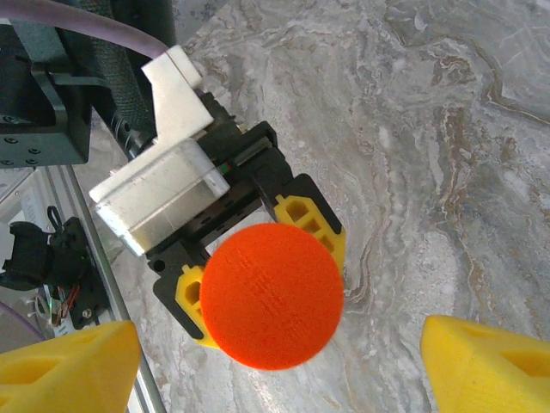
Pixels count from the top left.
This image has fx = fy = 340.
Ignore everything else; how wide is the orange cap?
4.8 cm.
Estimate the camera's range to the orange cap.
11.3 cm.
